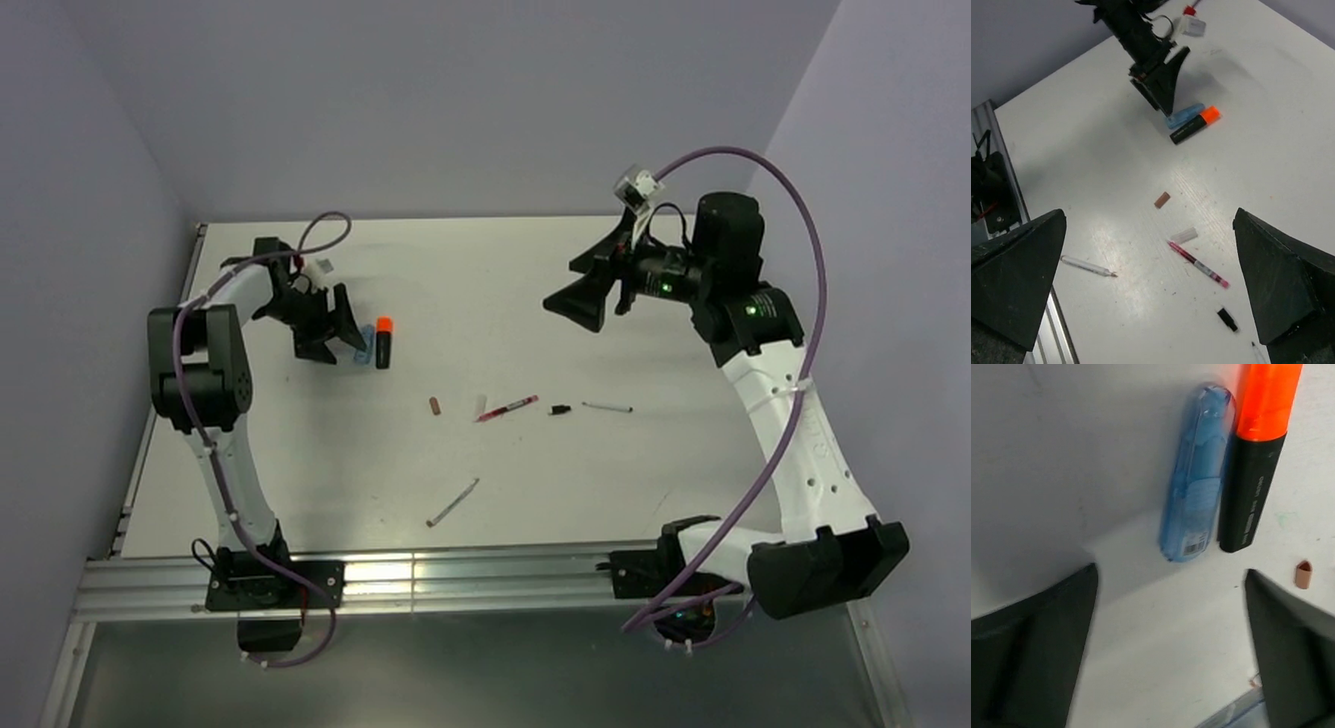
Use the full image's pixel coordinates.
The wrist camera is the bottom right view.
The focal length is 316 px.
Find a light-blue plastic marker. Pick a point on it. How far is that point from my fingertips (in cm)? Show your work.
Where the fingertips would meet: pixel (1171, 574), depth ≈ 14.9 cm
Light-blue plastic marker: pixel (1195, 474), depth ≈ 13.7 cm
Ahead = object depth - fingertip depth = 13.7 - 14.9 = -1.2 cm
Right of the fingertips ≈ 1.1 cm
Down from the fingertips ≈ -4.5 cm
Total distance = sqrt(ahead^2 + right^2 + down^2) = sqrt((-1.2)^2 + 1.1^2 + (-4.5)^2) = 4.8 cm
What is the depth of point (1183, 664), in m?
0.275
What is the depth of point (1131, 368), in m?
0.108
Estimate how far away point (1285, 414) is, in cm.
14.0
